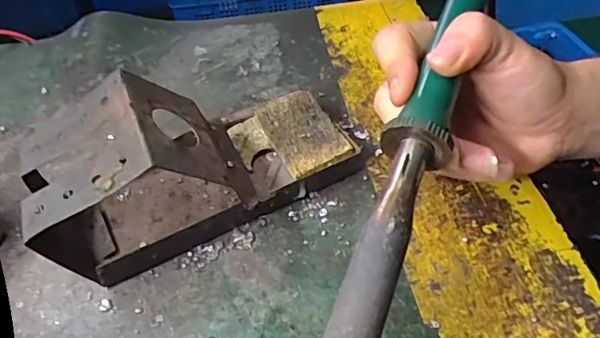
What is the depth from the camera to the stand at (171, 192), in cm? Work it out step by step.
Edge pixels: (21, 232), (313, 94)
True size parallel to the image plane ~ 17.5 cm
Size in pixels = sqrt((313 - 21)**2 + (232 - 94)**2) = 323 px
Focal length ~ 510 px
Distance = focal length * true size / size in pixels = 510 * 17.5 / 323 = 27.6 cm
